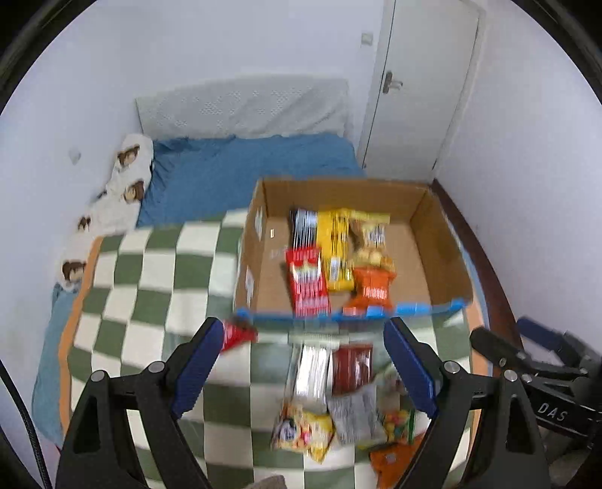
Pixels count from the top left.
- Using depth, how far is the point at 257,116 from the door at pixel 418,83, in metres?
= 1.163
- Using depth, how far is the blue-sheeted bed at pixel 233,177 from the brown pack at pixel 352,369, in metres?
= 1.018
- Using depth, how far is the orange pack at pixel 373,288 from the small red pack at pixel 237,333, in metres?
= 0.209
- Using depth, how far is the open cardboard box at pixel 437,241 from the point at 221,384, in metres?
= 0.423
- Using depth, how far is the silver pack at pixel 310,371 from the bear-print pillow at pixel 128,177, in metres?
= 1.200
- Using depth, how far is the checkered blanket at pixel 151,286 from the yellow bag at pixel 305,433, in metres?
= 0.343
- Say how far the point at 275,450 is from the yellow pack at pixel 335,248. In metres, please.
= 0.330
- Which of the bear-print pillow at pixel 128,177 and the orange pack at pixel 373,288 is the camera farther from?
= bear-print pillow
